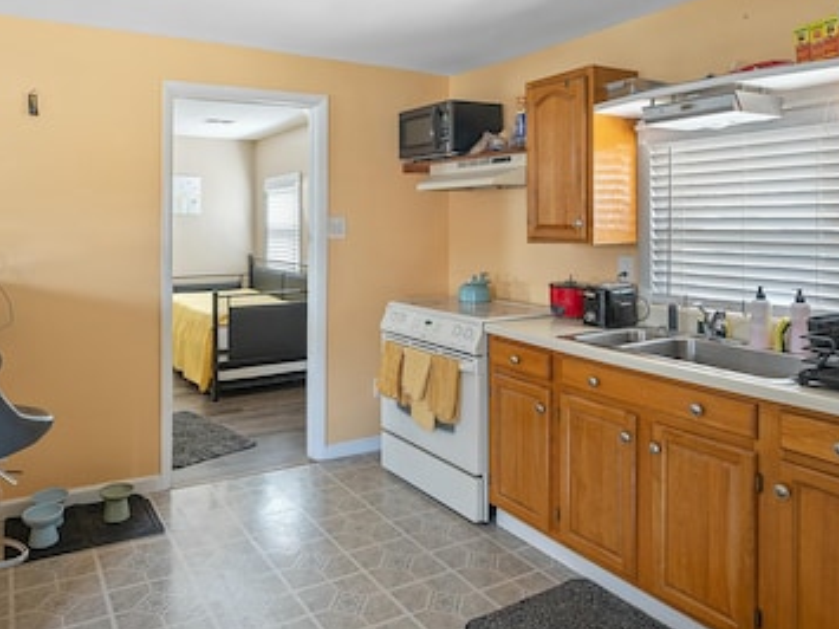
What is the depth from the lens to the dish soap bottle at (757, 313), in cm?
253.6
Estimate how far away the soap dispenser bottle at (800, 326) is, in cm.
239.8
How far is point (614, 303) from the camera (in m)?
3.01
